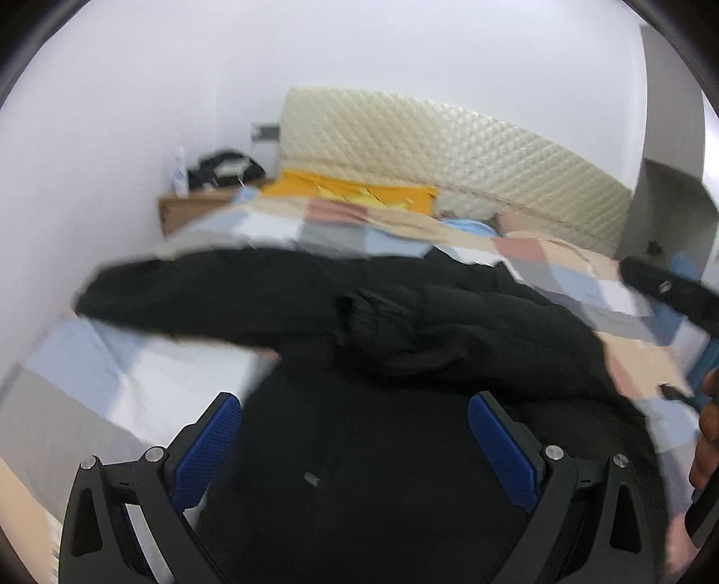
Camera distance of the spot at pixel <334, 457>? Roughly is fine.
The camera is 20 cm from the spot at pixel <334, 457>.

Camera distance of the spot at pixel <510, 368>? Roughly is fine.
The camera is 25 cm from the spot at pixel <510, 368>.

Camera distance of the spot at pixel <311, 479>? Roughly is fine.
The camera is 18 cm from the spot at pixel <311, 479>.

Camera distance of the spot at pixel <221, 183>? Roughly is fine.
The camera is 100 cm from the spot at pixel <221, 183>.

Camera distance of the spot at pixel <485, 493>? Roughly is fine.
The camera is 17 cm from the spot at pixel <485, 493>.

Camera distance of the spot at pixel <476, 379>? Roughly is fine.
The camera is 25 cm from the spot at pixel <476, 379>.

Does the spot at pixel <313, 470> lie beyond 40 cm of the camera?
no

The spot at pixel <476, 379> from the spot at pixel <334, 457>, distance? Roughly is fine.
About 16 cm.

